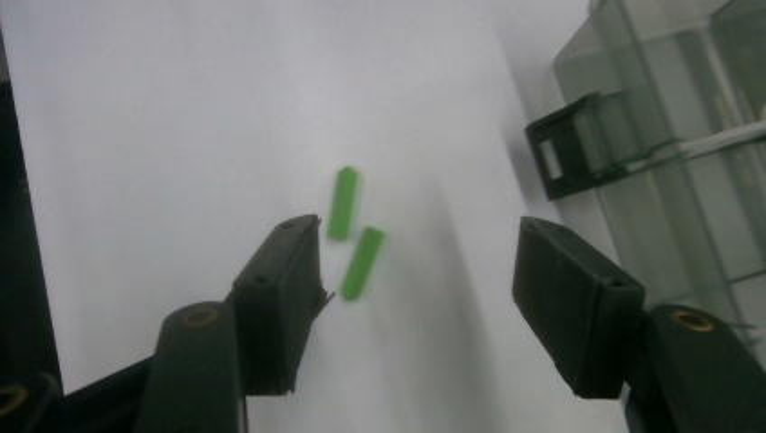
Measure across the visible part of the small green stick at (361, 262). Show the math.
Actual size ≈ 2.6 cm
Opposite edges: (346, 300), (375, 230)
Size in pixels = √((375 − 346)² + (300 − 230)²) = 76 px
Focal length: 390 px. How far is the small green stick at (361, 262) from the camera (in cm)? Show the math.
Depth = focal length × actual size / size in pixels = 390 × 2.6 / 76 = 13.3 cm
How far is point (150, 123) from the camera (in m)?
0.139
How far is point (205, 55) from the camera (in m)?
0.142
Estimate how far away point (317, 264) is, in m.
0.098
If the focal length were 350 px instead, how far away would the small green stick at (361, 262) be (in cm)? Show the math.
Depth = focal length × actual size / size in pixels = 350 × 2.6 / 76 = 12.0 cm
